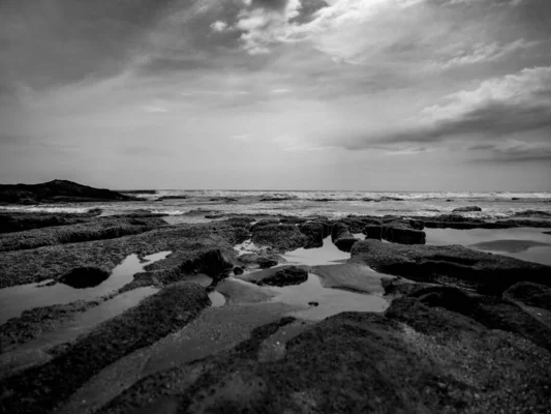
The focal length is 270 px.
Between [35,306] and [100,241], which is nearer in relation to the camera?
[35,306]

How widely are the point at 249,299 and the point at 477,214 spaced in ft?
76.7

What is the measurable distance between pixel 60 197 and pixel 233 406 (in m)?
47.5

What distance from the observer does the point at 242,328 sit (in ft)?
11.7

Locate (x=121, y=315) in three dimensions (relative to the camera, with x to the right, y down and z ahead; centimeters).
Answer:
(-200, 141, 351)

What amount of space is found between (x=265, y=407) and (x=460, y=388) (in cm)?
173

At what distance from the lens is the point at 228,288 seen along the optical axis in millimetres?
5277

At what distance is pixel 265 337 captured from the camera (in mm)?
3212

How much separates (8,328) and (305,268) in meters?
5.14

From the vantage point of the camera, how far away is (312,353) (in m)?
2.78

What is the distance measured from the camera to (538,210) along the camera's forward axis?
24.8 metres

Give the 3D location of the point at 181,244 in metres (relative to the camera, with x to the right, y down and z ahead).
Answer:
(-2.94, 1.19, 8.43)

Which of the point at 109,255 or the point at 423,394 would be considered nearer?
the point at 423,394

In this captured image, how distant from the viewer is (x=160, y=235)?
9.75 metres

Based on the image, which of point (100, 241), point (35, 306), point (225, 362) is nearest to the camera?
point (225, 362)

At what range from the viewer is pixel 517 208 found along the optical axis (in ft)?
90.3

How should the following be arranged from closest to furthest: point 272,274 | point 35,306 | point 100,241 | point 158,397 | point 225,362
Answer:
point 158,397 → point 225,362 → point 35,306 → point 272,274 → point 100,241

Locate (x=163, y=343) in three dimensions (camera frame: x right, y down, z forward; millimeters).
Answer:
(-1305, 1591, 3155)

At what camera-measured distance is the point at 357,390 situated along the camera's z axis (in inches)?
89.9

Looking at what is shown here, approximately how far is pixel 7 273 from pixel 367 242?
348 inches

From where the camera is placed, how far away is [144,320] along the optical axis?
3.41m

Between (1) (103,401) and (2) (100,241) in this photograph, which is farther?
(2) (100,241)

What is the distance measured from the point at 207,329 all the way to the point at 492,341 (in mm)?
3382
